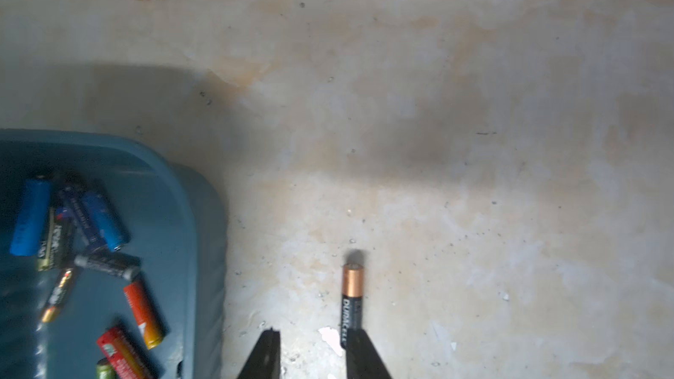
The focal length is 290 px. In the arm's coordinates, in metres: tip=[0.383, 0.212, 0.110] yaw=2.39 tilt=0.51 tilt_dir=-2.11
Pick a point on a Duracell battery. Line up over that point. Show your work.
Duracell battery: pixel (352, 271)
Going straight down, the gripper lands at: (323, 272)
Gap right in the image ≈ 0.019 m
Gap up in the image ≈ 0.004 m
Image right, in the arm's axes = (cos(yaw), sin(yaw)) = (cos(2.39), sin(2.39)) = (-0.731, 0.683)
Image up, in the arm's axes = (-sin(yaw), cos(yaw)) = (-0.683, -0.731)
Move = gap right × image right + gap up × image up = 0.019 × (-0.731, 0.683) + 0.004 × (-0.683, -0.731) = (-0.017, 0.010) m
New position = tip + move = (0.383, 0.212) + (-0.017, 0.010) = (0.366, 0.222) m
Distance to move = √((-0.017)² + 0.010²) = 0.01972 m
Lined up before moving (within 0.02 m)? 0.01972 < 0.02, so yes
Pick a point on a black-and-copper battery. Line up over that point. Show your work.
Black-and-copper battery: pixel (63, 287)
Going straight down, the gripper lands at: (323, 272)
Gap right in the image ≈ -0.183 m
Gap up in the image ≈ -0.014 m
Image right, in the arm's axes = (cos(yaw), sin(yaw)) = (cos(2.39), sin(2.39)) = (-0.731, 0.683)
Image up, in the arm's axes = (-sin(yaw), cos(yaw)) = (-0.683, -0.731)
Move = gap right × image right + gap up × image up = -0.183 × (-0.731, 0.683) + (-0.014) × (-0.683, -0.731) = (0.143, -0.115) m
New position = tip + move = (0.383, 0.212) + (0.143, -0.115) = (0.526, 0.097) m
Distance to move = √(0.143² + (-0.115)²) = 0.184 m
Lined up before moving (within 0.02 m)? 0.184 ≥ 0.02, so no
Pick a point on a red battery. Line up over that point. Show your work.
Red battery: pixel (131, 368)
Going straight down, the gripper lands at: (323, 272)
Gap right in the image ≈ -0.128 m
Gap up in the image ≈ -0.062 m
Image right, in the arm's axes = (cos(yaw), sin(yaw)) = (cos(2.39), sin(2.39)) = (-0.731, 0.683)
Image up, in the arm's axes = (-sin(yaw), cos(yaw)) = (-0.683, -0.731)
Move = gap right × image right + gap up × image up = -0.128 × (-0.731, 0.683) + (-0.062) × (-0.683, -0.731) = (0.136, -0.042) m
New position = tip + move = (0.383, 0.212) + (0.136, -0.042) = (0.519, 0.170) m
Distance to move = √(0.136² + (-0.042)²) = 0.142 m
Lined up before moving (within 0.02 m)? 0.142 ≥ 0.02, so no
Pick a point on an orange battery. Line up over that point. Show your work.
Orange battery: pixel (134, 290)
Going straight down, the gripper lands at: (323, 272)
Gap right in the image ≈ -0.129 m
Gap up in the image ≈ -0.014 m
Image right, in the arm's axes = (cos(yaw), sin(yaw)) = (cos(2.39), sin(2.39)) = (-0.731, 0.683)
Image up, in the arm's axes = (-sin(yaw), cos(yaw)) = (-0.683, -0.731)
Move = gap right × image right + gap up × image up = -0.129 × (-0.731, 0.683) + (-0.014) × (-0.683, -0.731) = (0.104, -0.078) m
New position = tip + move = (0.383, 0.212) + (0.104, -0.078) = (0.487, 0.134) m
Distance to move = √(0.104² + (-0.078)²) = 0.130 m
Lined up before moving (within 0.02 m)? 0.130 ≥ 0.02, so no
